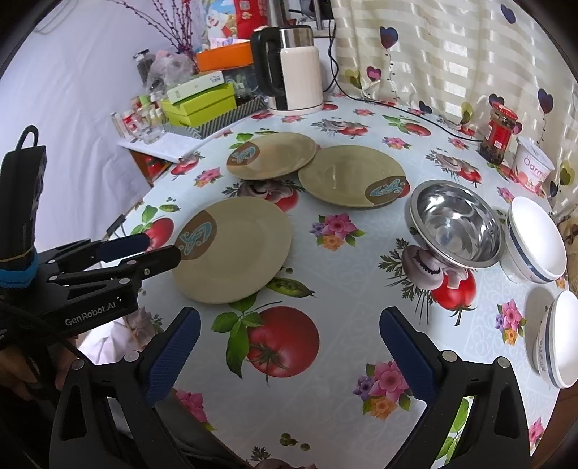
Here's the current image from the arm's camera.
Depth of the steel bowl seen at x=455, y=224 from the viewer? Report lengths in metres. Number only.
0.222
Distance of point x=351, y=136 from the lens? Report lengths in metres. Number only.
0.381
what depth is point x=219, y=341 at
Report lengths in metres. Number only.
0.191
Give me the depth of point x=274, y=135. Report lengths in metres. Number only.
0.380
Report the depth value at point x=399, y=288. Report lengths in metres. Number only.
0.197
What's the z-distance of point x=203, y=329 from the camera? Report lengths in metres. Number only.
0.200
How far away from the viewer does point x=371, y=272 sit? Report lengths in metres. Number only.
0.212
Need depth of point x=285, y=312 from the camera. Report lengths in metres. Number only.
0.202
